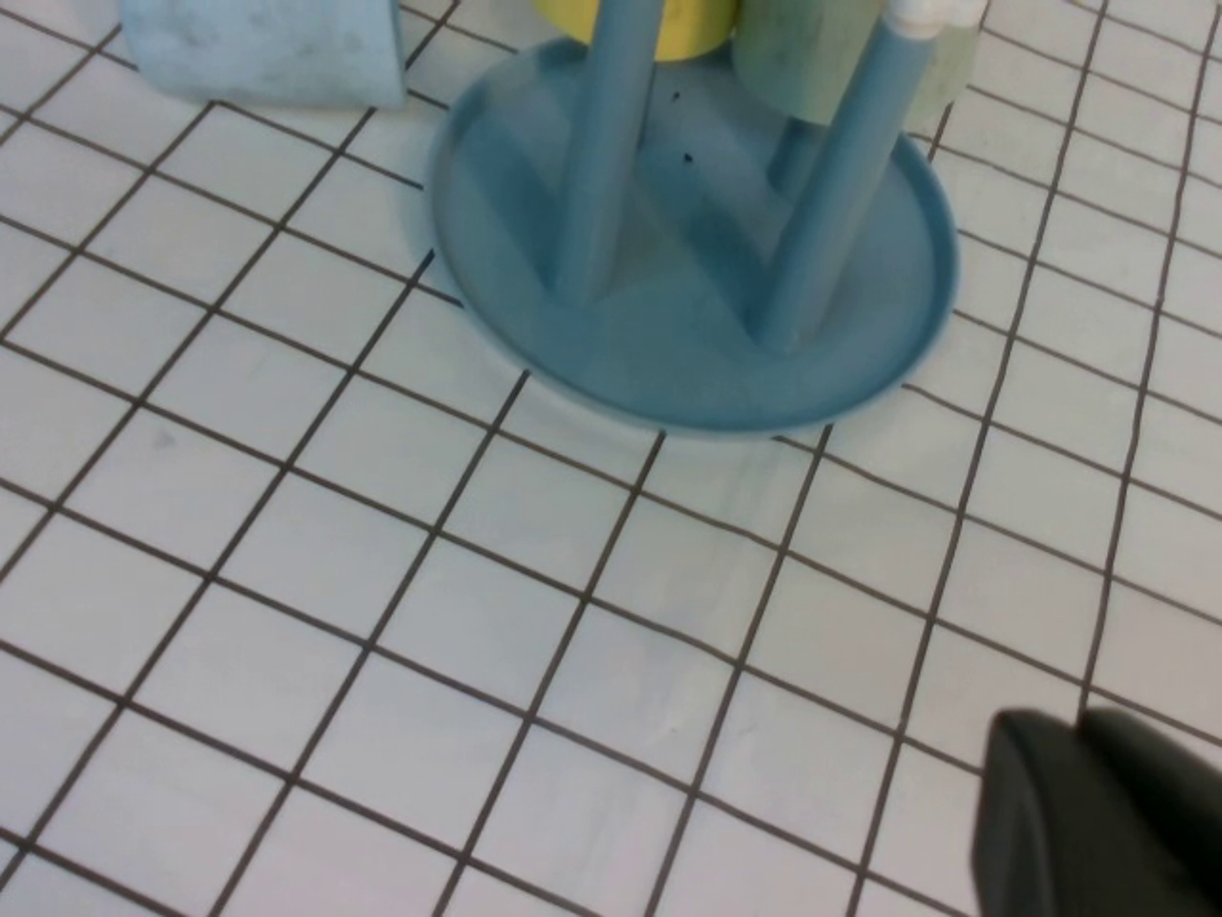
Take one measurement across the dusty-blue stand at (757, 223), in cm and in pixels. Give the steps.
True span ≈ 18.8 cm
Endpoints: (429, 192), (956, 242)
Span in pixels = √((956 − 429)² + (242 − 192)²) = 529 px
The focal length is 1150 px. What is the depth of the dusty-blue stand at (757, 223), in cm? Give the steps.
Distance = focal length × true span ÷ span in pixels = 1150 × 18.8 ÷ 529 = 40.9 cm
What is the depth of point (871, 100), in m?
0.30
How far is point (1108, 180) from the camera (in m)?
0.46
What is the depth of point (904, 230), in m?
0.42
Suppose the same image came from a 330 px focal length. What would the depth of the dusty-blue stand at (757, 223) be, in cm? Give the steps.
Distance = focal length × true span ÷ span in pixels = 330 × 18.8 ÷ 529 = 11.7 cm
